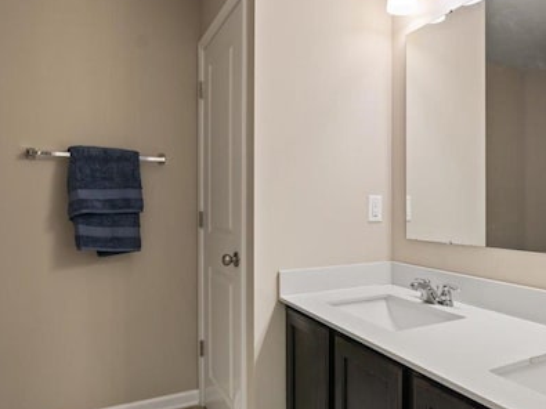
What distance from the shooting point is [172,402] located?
2457 mm

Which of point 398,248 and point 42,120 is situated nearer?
point 398,248

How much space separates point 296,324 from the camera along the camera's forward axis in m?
1.56

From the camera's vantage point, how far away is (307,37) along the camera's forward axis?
5.69 feet

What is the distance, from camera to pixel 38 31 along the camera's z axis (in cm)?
232

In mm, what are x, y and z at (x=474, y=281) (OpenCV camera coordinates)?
(747, 283, 1425)

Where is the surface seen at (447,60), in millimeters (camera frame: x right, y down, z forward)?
(707, -583, 1626)

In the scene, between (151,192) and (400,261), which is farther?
(151,192)

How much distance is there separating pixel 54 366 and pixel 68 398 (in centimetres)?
19

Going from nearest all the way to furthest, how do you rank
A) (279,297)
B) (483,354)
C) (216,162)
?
(483,354)
(279,297)
(216,162)

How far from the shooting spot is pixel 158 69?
2521 mm

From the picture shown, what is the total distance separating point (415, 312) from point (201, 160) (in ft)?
5.09

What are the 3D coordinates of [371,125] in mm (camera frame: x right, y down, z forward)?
(450, -358, 1849)

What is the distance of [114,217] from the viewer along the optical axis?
2.28m

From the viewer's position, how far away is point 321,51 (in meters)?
1.76

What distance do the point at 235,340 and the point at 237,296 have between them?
21cm

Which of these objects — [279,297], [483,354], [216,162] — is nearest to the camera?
[483,354]

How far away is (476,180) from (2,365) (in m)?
2.39

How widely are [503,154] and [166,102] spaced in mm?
1865

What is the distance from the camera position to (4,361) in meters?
2.20

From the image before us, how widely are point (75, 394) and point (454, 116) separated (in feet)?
7.67

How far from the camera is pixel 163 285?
2491 mm
